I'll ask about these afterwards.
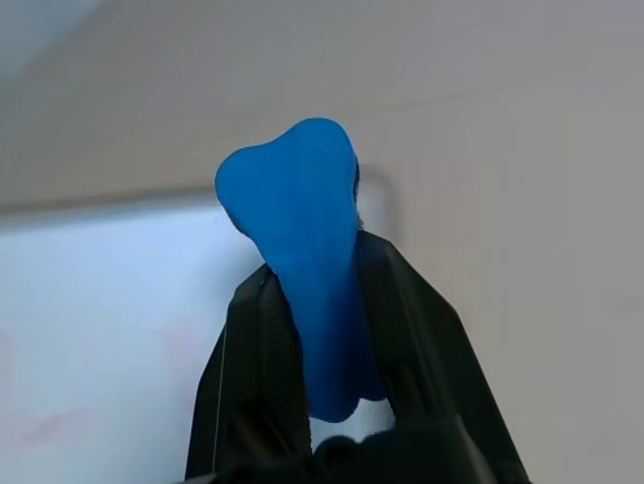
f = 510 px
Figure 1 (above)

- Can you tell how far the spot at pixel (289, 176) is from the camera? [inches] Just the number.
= 5.0
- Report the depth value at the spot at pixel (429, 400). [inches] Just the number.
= 3.3
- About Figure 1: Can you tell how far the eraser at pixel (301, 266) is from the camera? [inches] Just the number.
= 4.8
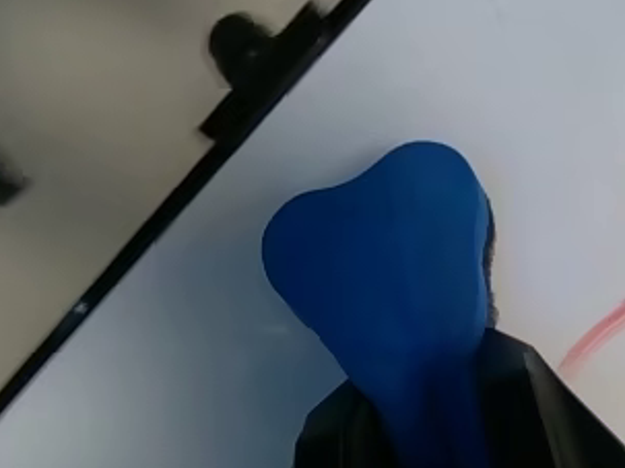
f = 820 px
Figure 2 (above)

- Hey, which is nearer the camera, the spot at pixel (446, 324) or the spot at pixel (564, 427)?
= spot at pixel (564, 427)
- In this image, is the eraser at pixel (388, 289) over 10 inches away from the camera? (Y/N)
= N
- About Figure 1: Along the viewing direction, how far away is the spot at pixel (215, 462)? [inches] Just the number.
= 3.3
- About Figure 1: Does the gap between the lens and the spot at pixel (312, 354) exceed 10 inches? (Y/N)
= N
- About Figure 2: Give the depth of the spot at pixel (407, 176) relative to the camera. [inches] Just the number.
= 5.1
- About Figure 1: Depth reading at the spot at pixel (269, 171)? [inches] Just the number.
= 5.1
